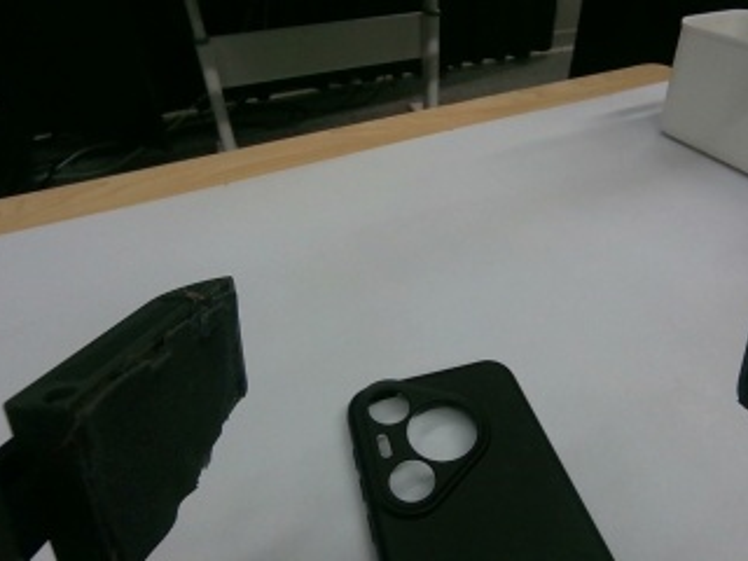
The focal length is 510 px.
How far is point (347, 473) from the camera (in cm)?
20.2
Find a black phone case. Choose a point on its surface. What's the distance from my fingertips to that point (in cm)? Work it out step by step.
Where the fingertips would meet: at (490, 310), depth ≈ 11.2 cm
Black phone case: at (503, 510), depth ≈ 18.0 cm
Ahead = object depth - fingertip depth = 18.0 - 11.2 = 6.8 cm
Right of the fingertips ≈ 1.1 cm
Down from the fingertips ≈ 7.5 cm
Distance = √(ahead² + right² + down²) = √(6.8² + 1.1² + 7.5²) = 10.2 cm
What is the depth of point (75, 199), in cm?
38.2
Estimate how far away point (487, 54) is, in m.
2.43
